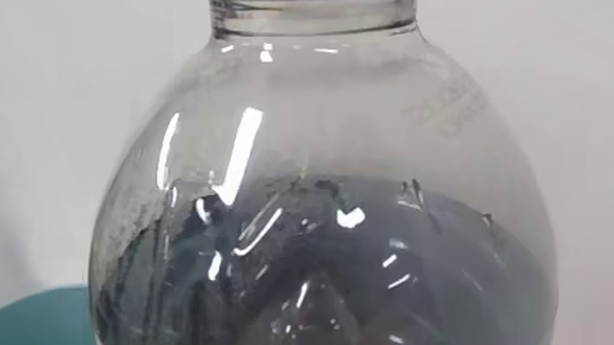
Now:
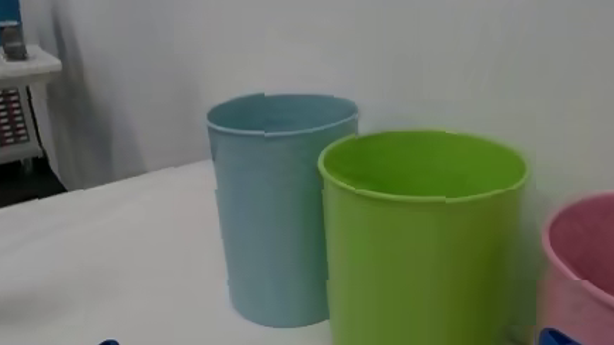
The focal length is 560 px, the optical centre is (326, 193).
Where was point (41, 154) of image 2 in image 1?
out of view
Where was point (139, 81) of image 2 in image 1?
out of view
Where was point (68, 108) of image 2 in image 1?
out of view
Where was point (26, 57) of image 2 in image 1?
out of view
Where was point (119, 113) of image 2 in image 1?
out of view
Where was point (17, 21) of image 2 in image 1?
out of view
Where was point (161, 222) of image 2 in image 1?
out of view
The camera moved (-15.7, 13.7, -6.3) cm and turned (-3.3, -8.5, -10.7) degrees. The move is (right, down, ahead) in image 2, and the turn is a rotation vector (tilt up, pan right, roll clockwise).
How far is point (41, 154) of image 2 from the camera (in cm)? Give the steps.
Match in image 1: out of view, so can't triangulate
Depth by eye ≈ 287.2 cm
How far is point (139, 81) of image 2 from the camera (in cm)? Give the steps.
Match in image 1: out of view, so can't triangulate
Depth by eye ≈ 138.0 cm
